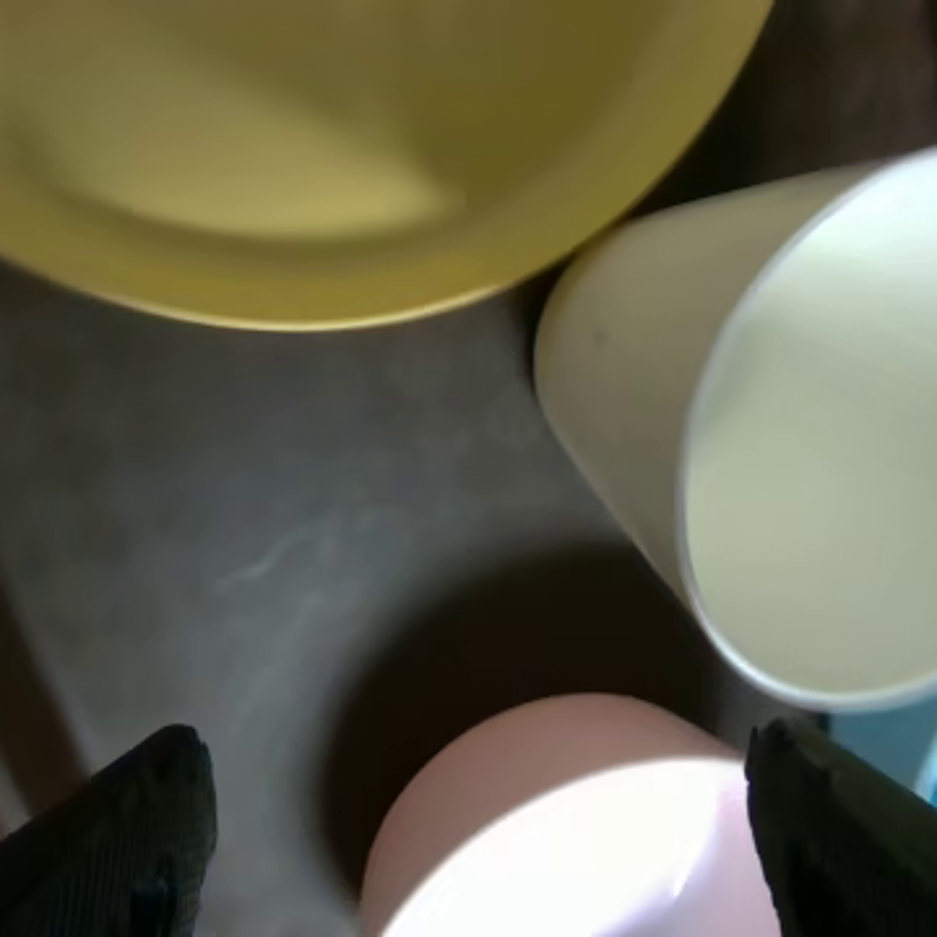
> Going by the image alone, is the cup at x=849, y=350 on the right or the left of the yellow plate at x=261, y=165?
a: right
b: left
a
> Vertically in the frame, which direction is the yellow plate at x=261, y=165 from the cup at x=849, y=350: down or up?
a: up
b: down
a
